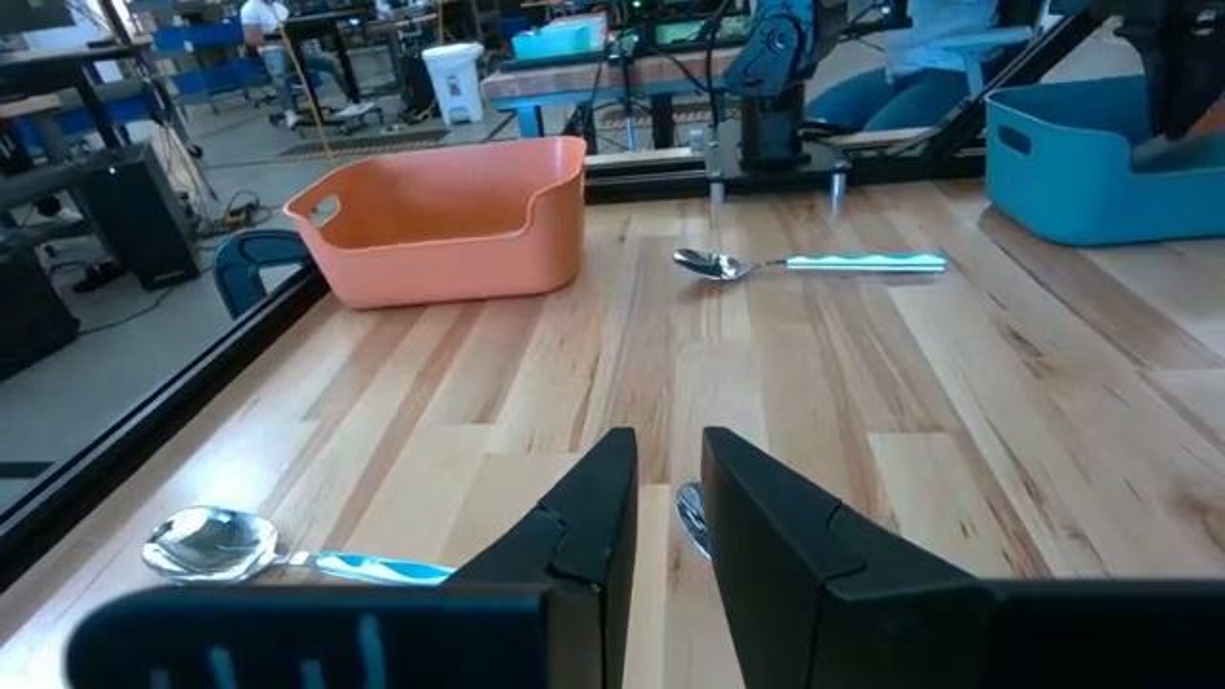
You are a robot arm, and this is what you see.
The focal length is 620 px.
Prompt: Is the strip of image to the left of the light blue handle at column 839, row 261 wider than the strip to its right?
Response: yes

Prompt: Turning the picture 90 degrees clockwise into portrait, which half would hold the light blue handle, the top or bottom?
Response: bottom

